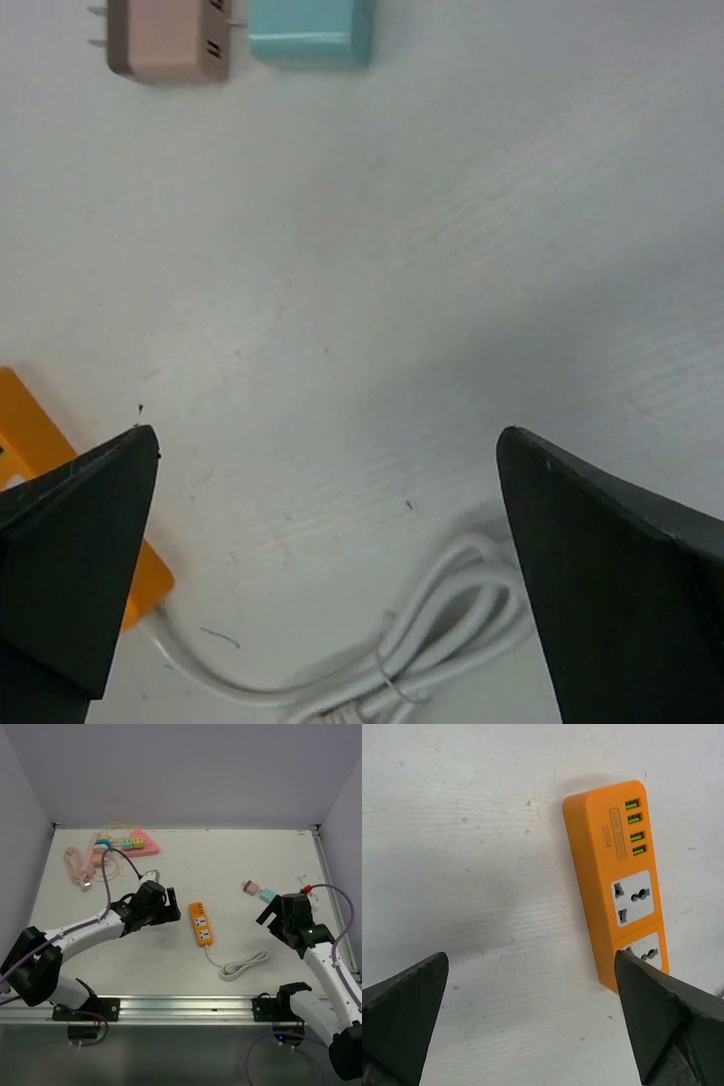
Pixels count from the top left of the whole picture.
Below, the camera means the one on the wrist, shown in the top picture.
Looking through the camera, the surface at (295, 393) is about 0.272 m away.
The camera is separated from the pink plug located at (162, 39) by 0.233 m.
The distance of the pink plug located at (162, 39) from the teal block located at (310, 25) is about 0.064 m.
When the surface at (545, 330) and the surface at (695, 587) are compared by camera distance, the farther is the surface at (545, 330).
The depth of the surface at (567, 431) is 0.239 m.
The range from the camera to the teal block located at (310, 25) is 0.216 m.
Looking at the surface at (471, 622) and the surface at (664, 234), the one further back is the surface at (471, 622).
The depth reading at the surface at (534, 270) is 0.232 m.
